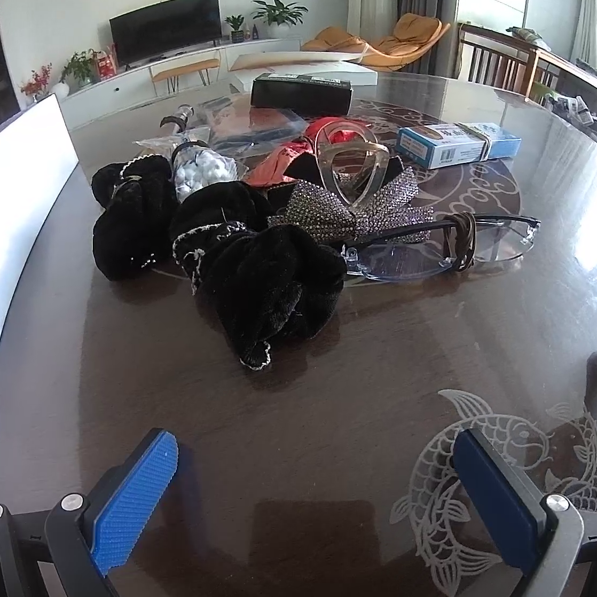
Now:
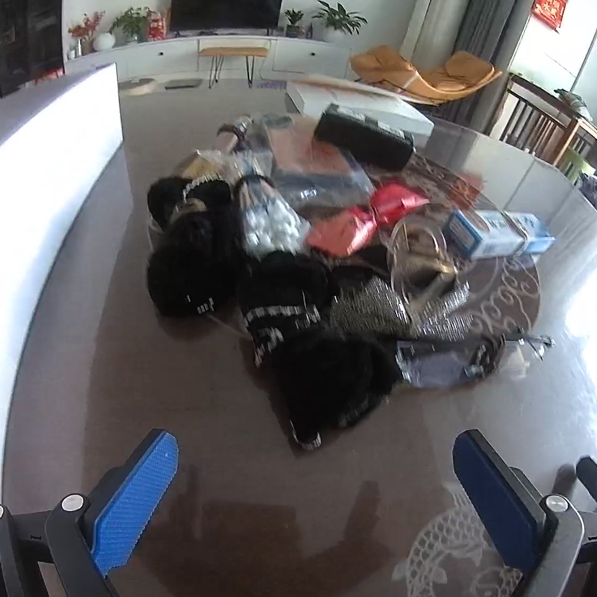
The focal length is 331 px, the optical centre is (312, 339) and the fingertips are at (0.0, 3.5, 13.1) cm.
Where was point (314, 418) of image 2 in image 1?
[243, 326]
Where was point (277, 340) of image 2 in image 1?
[200, 257]
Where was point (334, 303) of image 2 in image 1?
[269, 222]
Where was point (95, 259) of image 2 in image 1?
[62, 261]
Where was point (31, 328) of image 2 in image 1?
[4, 330]
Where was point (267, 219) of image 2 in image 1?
[196, 170]
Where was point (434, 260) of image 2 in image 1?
[365, 152]
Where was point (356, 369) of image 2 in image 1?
[273, 256]
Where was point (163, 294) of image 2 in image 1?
[107, 261]
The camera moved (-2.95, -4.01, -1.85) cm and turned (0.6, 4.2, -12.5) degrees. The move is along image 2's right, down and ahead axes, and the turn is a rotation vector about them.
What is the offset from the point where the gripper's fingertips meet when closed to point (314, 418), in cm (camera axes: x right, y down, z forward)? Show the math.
Match in image 1: (243, 326)
Lens distortion: small
Corrected for the turn = (243, 326) rotated by (-0.6, -4.2, 12.5) degrees = (222, 312)
Disparity in y = 312 - 418 = -106 px
Pixels from centre = 312 - 339 = -27 px
Depth = (focal length * move down - pixels from centre * move ahead) / disparity = (331 * (-4.01) - (-27) * (-1.85)) / (-106) = (-1327.31 - 49.95) / (-106) = -1377.26 / (-106) = 13.0 cm
Right of the camera = (x - centre x) * depth / focal length = (314 - 312) * 13.0 / 331 = 0.1 cm
Down from the camera = (y - centre y) * depth / focal length = (418 - 339) * 13.0 / 331 = 3.1 cm
Offset = (right, down, depth) - fingertips = (0.1, 3.1, 13.0) - (0.0, 3.5, 13.1) = (0.1, -0.4, -0.1) cm
Would closing now pinch that exact spot? yes
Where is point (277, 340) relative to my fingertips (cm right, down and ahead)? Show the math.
Match in image 1: (200, 257)
Lens distortion: small
Corrected for the turn = (200, 257) rotated by (-0.6, -4.2, 12.5) degrees = (194, 233)
Disparity in y = 233 - 340 = -107 px
Pixels from centre = 233 - 339 = -106 px
Depth = (focal length * move down - pixels from centre * move ahead) / disparity = (331 * (-4.01) - (-106) * (-1.85)) / (-107) = (-1327.31 - 196.1) / (-107) = -1523.41 / (-107) = 14.2 cm
Right of the camera = (x - centre x) * depth / focal length = (277 - 312) * 14.2 / 331 = -1.5 cm
Down from the camera = (y - centre y) * depth / focal length = (340 - 339) * 14.2 / 331 = 0.0 cm
Offset = (right, down, depth) - fingertips = (-1.5, 0.0, 14.2) - (0.0, 3.5, 13.1) = (-1.5, -3.5, 1.1) cm
Would closing now pinch that exact spot? no
